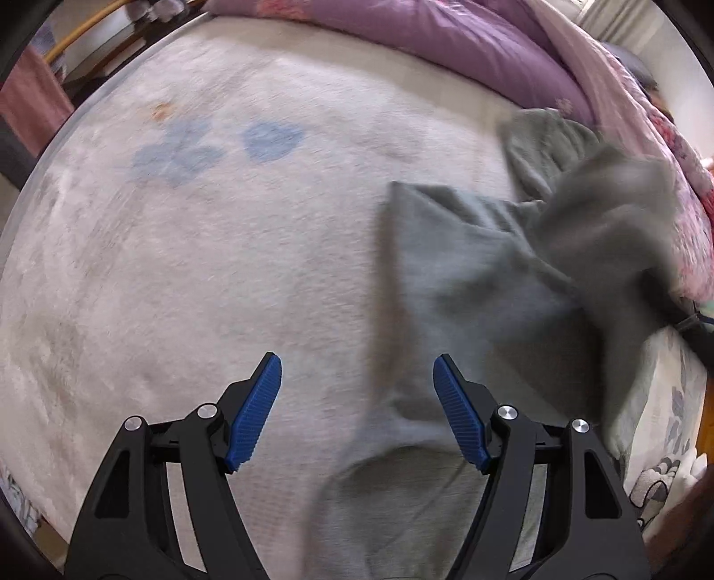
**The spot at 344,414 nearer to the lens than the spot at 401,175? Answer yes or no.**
yes

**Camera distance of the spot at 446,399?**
roughly 0.095 m

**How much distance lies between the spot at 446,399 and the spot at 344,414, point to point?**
roughly 0.091 m

